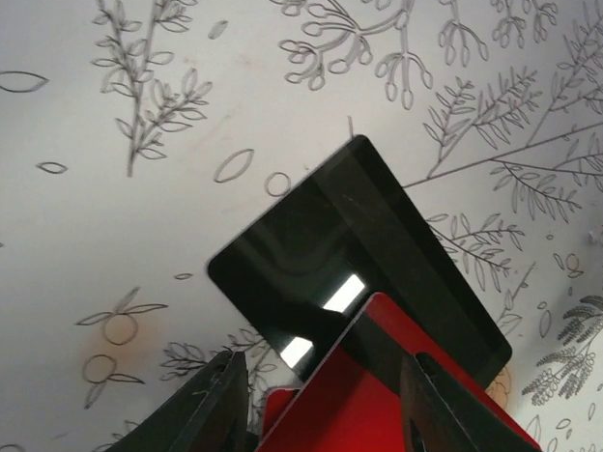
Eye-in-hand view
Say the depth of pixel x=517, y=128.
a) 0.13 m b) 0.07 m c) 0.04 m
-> a
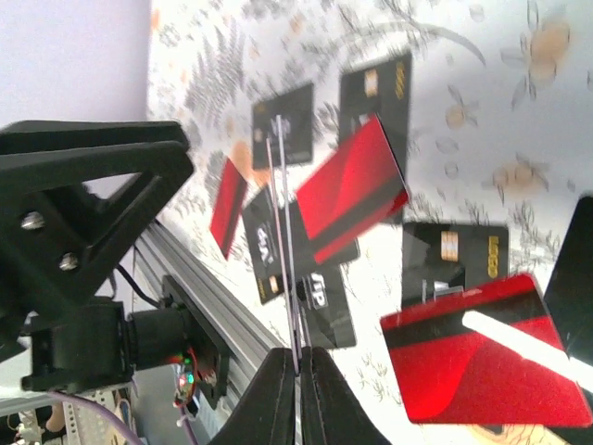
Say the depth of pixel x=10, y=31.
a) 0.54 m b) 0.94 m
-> a
